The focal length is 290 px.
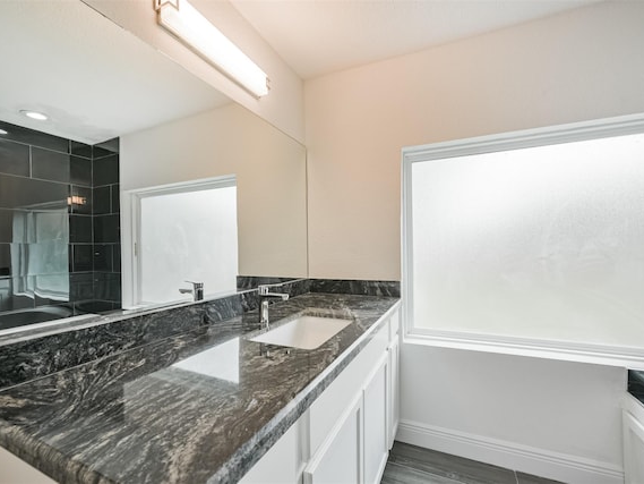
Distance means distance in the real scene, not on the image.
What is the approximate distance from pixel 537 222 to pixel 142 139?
1995 millimetres

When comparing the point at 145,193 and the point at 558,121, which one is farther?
the point at 558,121

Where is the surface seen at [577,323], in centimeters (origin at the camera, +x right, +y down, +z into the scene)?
(142, 45, 154)

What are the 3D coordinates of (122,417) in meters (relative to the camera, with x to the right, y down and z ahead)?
(-0.39, 0.34, 0.58)

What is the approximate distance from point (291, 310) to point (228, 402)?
0.96m

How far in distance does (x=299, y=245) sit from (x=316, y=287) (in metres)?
0.33

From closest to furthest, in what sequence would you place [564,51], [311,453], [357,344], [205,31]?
1. [311,453]
2. [357,344]
3. [205,31]
4. [564,51]

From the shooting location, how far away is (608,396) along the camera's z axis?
1392mm

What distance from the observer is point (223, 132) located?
1.42 metres

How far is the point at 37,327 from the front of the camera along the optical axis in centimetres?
79

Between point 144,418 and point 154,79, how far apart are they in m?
1.13

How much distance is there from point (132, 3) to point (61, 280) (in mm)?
941

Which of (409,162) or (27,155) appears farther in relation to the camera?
(409,162)

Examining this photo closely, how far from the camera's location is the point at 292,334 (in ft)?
4.60

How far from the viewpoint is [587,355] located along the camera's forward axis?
149cm

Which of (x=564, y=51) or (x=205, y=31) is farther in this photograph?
(x=564, y=51)

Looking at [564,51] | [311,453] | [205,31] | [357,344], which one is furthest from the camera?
[564,51]

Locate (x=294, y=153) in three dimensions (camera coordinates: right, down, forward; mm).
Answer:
(-182, -613, 2011)

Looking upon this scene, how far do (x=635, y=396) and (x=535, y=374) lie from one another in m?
0.39

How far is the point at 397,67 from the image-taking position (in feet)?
5.95

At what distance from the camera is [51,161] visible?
819 mm

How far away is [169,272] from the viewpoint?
116 cm

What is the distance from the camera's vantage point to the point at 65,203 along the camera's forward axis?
85cm
